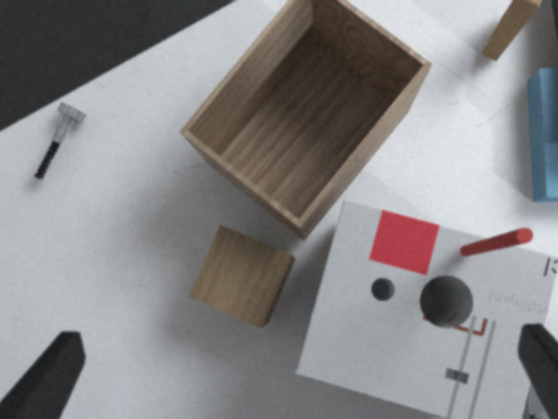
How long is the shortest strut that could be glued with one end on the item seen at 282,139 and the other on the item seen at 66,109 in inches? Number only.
3
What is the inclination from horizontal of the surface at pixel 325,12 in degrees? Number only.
90
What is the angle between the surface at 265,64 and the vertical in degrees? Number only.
0
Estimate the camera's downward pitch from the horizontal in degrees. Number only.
81
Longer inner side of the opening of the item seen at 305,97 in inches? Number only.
3
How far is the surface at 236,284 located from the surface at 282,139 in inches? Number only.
3
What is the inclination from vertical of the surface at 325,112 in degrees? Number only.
90
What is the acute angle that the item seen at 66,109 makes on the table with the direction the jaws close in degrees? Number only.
63
